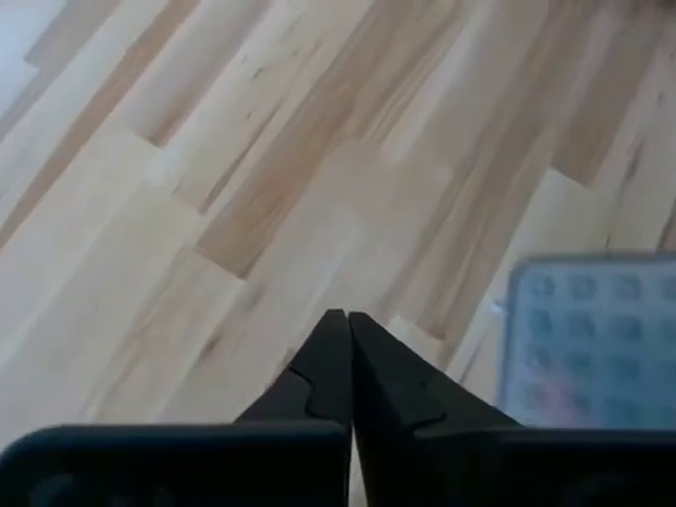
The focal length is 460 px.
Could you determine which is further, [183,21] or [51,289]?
[183,21]

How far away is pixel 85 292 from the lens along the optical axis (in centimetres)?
25.8

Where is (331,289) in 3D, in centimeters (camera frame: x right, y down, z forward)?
(-0.4, 2.2, 27.8)

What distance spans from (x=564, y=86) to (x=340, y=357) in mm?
333

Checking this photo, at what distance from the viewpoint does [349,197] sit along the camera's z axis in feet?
0.968

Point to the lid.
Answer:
(634, 338)

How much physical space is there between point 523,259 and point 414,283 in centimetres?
7.4

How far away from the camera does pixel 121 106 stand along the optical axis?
0.289 metres

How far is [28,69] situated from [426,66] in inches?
10.52

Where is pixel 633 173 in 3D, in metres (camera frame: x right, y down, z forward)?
(0.205, -0.055, 0.326)

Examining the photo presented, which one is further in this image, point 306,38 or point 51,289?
point 306,38

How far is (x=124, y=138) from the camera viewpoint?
0.932ft

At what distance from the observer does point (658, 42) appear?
0.356 m

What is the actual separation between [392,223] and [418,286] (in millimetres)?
44

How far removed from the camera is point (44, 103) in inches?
11.11

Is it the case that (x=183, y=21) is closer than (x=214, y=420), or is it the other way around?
(x=214, y=420)

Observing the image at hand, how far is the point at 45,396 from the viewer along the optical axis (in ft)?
0.797

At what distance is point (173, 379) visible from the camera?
0.255 metres
